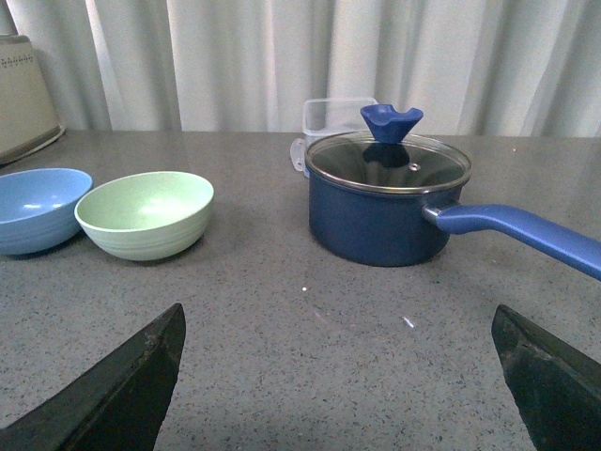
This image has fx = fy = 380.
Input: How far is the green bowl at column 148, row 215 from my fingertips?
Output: Estimated at 39.3 cm.
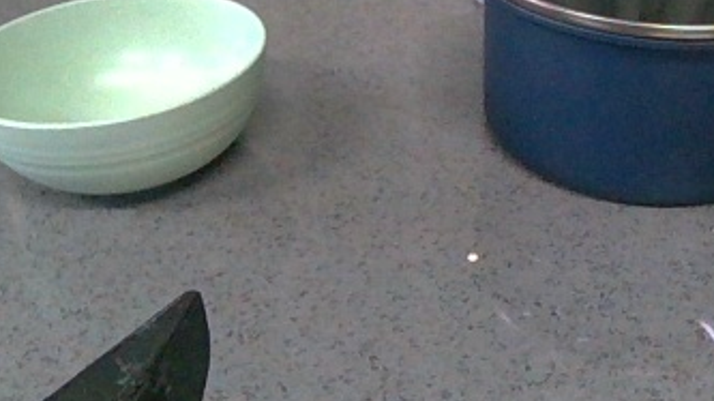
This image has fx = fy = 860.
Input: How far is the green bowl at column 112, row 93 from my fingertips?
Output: Estimated at 39.3 cm.
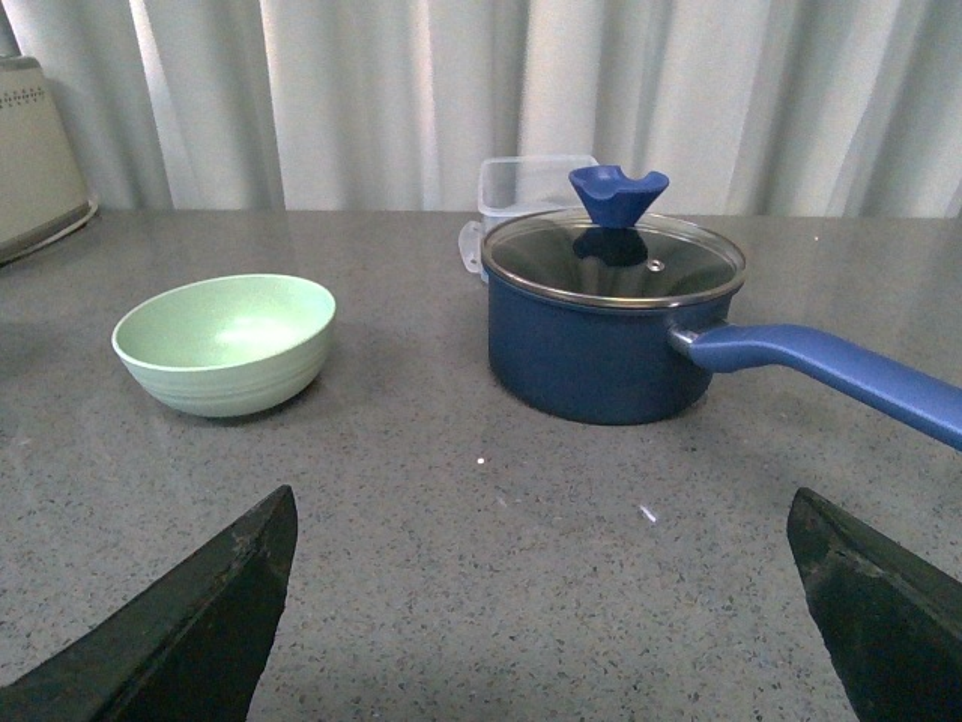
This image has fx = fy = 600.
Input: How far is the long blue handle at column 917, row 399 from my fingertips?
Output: Estimated at 21.3 cm.
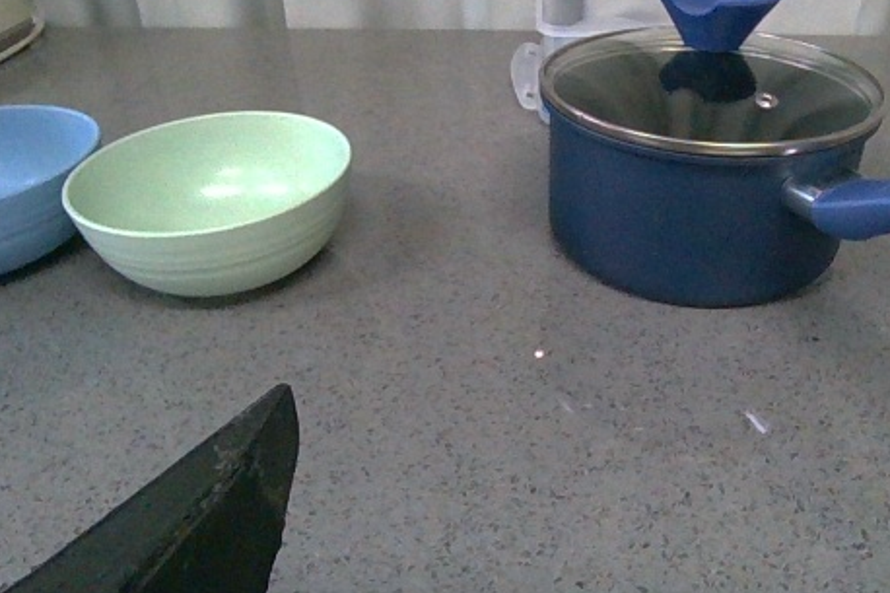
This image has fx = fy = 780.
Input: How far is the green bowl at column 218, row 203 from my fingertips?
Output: Estimated at 39.2 cm.
